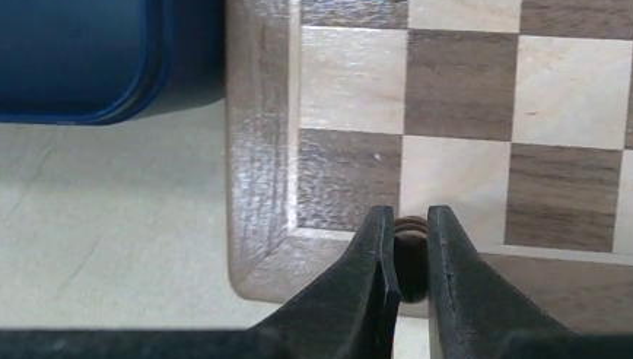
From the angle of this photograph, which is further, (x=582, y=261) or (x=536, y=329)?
(x=582, y=261)

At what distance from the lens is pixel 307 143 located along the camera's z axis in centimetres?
18.8

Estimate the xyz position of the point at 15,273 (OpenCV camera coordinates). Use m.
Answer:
(-0.110, 0.035, 0.257)

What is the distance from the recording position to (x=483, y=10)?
6.52 inches

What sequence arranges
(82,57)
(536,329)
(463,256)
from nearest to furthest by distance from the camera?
(536,329), (463,256), (82,57)

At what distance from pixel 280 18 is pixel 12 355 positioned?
0.511ft

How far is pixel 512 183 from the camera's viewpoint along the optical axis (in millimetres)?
173

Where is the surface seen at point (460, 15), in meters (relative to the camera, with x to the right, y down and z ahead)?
(0.039, -0.045, 0.168)

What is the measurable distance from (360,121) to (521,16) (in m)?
0.053

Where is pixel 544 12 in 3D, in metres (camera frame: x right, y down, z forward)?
(0.061, -0.045, 0.161)

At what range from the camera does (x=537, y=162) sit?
0.170 m

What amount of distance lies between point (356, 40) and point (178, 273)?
11.1 centimetres

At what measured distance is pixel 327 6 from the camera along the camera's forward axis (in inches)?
7.00

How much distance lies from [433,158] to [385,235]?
0.064 meters

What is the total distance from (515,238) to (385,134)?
4.8 centimetres

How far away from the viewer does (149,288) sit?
0.793 ft

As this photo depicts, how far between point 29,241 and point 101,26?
85 millimetres

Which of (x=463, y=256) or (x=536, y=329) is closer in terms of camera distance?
(x=536, y=329)

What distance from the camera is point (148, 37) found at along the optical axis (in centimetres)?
16.0

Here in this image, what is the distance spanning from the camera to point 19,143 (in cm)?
24.5

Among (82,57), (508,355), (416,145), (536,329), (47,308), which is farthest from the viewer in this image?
(47,308)

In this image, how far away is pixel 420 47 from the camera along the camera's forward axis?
0.566 feet

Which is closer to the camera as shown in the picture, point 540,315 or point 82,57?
point 540,315
